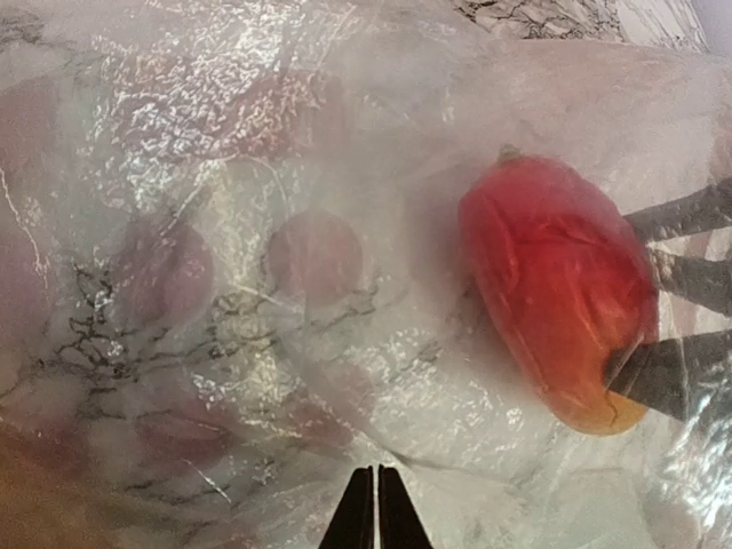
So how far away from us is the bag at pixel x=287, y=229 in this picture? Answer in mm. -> 98 millimetres
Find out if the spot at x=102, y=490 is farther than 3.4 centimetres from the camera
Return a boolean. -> true
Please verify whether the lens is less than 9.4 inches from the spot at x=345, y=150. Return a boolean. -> true
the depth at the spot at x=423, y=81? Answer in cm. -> 11.8 centimetres
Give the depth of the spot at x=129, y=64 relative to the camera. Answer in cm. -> 7.8 centimetres
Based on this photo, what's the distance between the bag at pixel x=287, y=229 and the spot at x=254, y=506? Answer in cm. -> 7.8 centimetres
